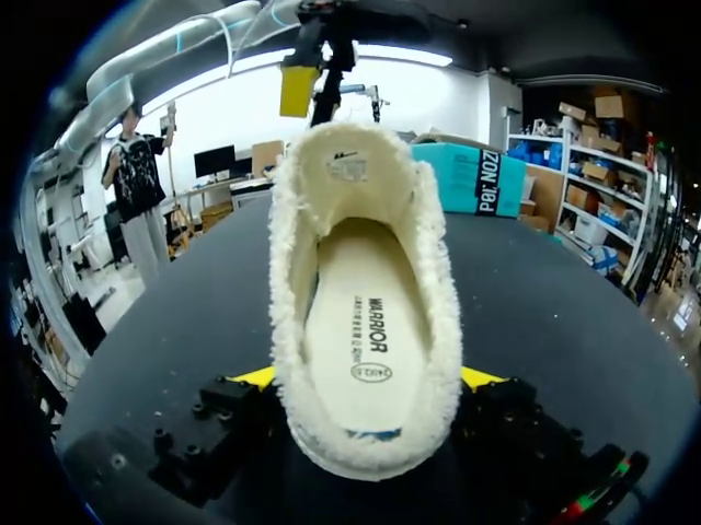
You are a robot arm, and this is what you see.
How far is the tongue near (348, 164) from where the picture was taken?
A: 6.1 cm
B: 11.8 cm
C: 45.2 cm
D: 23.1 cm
B: 11.8 cm
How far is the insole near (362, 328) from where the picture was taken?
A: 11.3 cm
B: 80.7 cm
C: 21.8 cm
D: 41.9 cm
A: 11.3 cm
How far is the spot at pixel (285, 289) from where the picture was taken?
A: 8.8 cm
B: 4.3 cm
A: 8.8 cm
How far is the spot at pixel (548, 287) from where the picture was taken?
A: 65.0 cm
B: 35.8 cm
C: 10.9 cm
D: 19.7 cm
D: 19.7 cm
